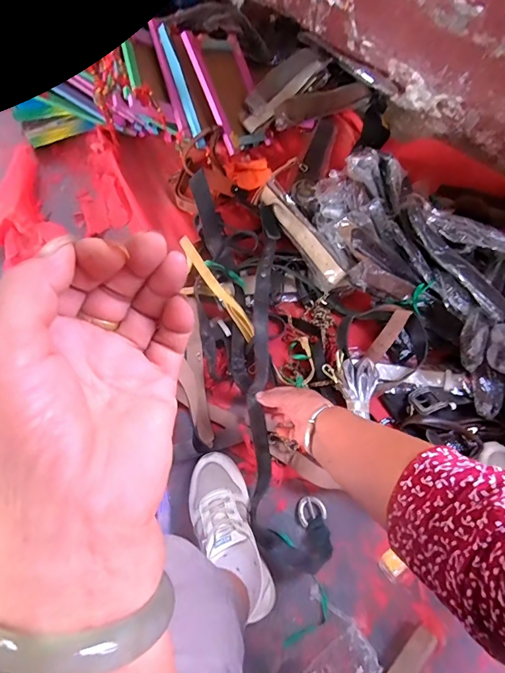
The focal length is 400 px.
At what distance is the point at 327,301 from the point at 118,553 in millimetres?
670

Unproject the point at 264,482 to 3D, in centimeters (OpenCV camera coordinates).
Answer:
(1.9, 23.4, 64.9)

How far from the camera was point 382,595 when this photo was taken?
0.624 m

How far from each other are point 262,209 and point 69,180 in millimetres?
422

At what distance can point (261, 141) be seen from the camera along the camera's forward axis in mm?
902

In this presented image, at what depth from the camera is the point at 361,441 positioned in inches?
15.97

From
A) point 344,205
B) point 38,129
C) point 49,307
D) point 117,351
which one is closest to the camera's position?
point 49,307

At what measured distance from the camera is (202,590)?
0.390 metres

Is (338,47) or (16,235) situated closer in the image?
(16,235)

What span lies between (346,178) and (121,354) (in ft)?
2.033

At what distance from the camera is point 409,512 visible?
326 mm

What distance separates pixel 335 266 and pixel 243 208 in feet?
0.829

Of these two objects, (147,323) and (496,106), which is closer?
(147,323)

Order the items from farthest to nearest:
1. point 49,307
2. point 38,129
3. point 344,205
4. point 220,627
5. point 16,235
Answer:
point 38,129 → point 16,235 → point 344,205 → point 220,627 → point 49,307

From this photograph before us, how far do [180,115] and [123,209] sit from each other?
0.217 m

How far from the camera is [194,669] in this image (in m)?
0.269

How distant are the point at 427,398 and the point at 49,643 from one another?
2.234 feet

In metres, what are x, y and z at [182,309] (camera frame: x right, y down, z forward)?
(-0.031, -0.012, 0.180)

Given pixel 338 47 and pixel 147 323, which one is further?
pixel 338 47

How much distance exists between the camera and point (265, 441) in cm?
62.8

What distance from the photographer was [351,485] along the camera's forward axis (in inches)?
16.16

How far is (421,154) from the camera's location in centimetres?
90.1

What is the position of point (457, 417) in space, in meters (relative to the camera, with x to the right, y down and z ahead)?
(0.355, 0.141, 0.701)
